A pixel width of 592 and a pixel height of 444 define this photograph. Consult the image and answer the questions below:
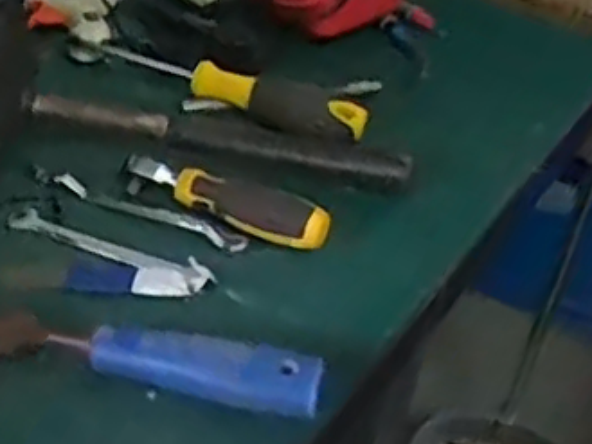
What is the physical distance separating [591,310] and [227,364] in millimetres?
1433

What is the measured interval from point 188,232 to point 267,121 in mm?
122

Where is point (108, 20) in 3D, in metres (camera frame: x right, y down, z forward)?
(-0.135, -0.146, 0.713)

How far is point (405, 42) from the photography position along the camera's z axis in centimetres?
76.1

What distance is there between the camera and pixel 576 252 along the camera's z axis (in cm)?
170.1

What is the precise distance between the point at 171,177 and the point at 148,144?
0.027 meters

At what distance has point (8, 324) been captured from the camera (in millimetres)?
464

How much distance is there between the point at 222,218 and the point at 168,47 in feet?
0.646

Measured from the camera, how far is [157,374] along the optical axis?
0.446m

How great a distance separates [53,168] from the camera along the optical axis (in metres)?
0.571

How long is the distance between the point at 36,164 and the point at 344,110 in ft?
0.635

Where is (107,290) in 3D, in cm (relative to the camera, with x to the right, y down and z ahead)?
(-9.6, 3.5, 50.0)

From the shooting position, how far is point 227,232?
1.795ft

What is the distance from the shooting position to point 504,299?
5.760 ft

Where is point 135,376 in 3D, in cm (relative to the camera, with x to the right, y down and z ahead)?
(-7.3, 7.1, 44.9)

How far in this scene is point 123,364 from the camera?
0.447m

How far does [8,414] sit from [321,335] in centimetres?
16.4

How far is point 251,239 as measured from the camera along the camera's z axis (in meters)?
0.544
